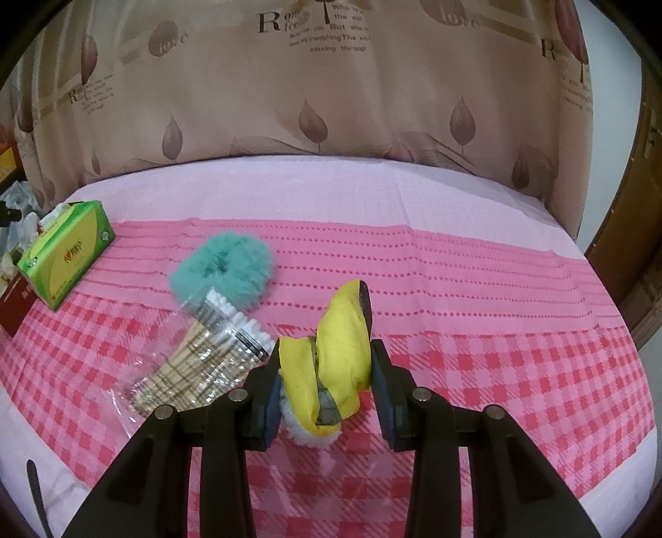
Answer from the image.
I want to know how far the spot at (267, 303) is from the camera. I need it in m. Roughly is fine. 0.19 meters
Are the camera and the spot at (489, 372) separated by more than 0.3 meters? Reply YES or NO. NO
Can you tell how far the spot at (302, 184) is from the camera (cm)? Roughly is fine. 33 centimeters
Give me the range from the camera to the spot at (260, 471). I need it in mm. 106 millimeters
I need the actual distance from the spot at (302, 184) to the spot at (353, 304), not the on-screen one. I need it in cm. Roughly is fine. 26 centimeters
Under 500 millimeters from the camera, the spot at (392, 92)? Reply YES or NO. YES
